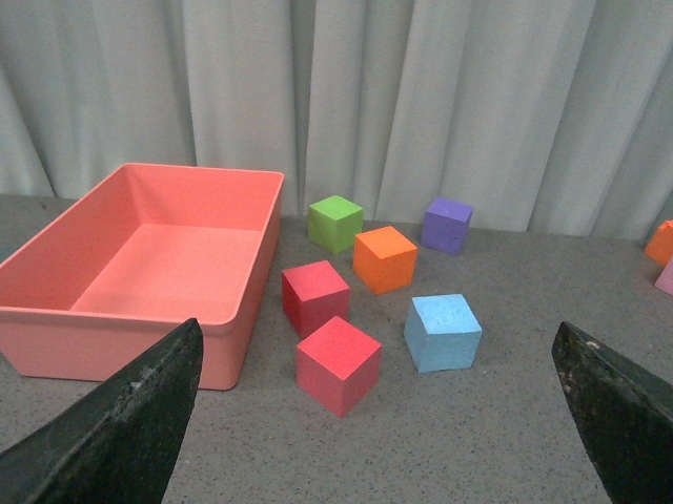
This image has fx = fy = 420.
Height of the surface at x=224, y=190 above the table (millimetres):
72
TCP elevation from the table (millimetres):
278
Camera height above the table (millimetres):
349
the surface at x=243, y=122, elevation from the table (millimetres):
157
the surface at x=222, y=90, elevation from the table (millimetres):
201
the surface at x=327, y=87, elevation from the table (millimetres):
220
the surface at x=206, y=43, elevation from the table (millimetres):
265
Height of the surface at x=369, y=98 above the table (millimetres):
203
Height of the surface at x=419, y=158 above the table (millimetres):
123
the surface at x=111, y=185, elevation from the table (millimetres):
93
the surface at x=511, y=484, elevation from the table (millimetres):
0
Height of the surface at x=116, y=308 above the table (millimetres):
0
